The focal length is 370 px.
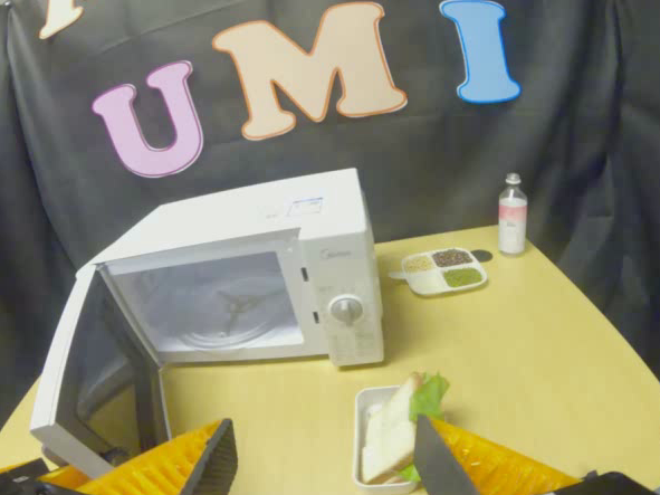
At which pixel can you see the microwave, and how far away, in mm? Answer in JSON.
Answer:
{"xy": [336, 297], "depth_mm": 454}

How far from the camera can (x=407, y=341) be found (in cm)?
55.6

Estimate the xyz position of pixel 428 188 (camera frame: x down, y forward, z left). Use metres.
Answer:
(-0.159, 0.801, -0.228)

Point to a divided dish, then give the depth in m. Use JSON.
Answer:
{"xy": [445, 270], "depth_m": 0.704}

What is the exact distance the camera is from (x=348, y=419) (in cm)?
42.9

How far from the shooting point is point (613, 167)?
28.79 inches

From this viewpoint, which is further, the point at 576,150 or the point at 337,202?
the point at 576,150

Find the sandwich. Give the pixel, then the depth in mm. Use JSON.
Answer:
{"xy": [392, 431], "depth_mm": 319}

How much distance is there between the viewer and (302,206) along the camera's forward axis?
0.53 metres

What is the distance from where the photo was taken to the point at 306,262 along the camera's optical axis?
1.420ft

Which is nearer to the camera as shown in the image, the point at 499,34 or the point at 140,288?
the point at 140,288

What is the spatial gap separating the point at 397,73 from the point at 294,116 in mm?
245

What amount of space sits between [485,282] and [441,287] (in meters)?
0.09

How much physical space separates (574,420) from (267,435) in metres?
0.42

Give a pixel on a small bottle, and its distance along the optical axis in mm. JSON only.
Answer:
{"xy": [514, 215], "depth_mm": 668}

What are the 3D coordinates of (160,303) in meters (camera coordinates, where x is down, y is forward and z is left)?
(0.119, 0.632, 0.331)

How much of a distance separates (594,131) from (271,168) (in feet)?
2.76

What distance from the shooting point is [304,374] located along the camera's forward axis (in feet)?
1.72

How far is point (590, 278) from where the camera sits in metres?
0.88

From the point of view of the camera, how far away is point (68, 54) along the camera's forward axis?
58.7 centimetres

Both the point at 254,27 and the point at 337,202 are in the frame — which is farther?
the point at 254,27
